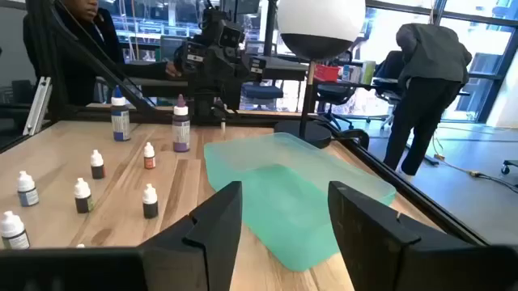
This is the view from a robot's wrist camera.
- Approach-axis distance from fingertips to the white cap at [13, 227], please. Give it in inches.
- About 5.1 in
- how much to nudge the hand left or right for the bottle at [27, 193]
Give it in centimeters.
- Left by 32.5 cm
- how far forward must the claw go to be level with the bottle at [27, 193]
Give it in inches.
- About 8.1 in
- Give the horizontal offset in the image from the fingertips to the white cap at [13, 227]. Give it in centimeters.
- Left by 27.1 cm
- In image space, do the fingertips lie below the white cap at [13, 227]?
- No
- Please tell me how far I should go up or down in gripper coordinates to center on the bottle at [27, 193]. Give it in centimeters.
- Down by 12.4 cm
